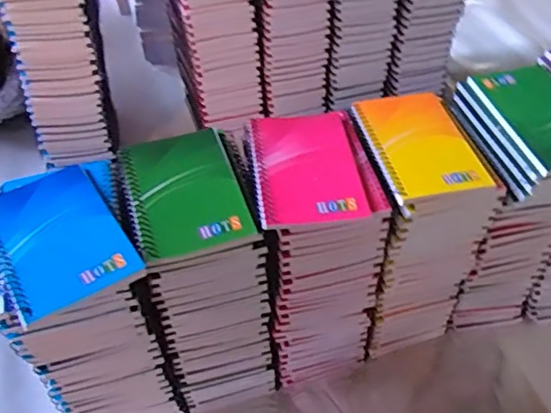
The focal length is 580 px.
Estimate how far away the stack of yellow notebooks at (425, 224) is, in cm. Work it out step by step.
Edges: (421, 94), (440, 336)
Actual span ≈ 24.2 cm
Span in the image = sqrt((440 - 421)^2 + (336 - 94)^2) = 243 px
Distance = focal length * actual span / span in the image = 580 * 24.2 / 243 = 57.8 cm
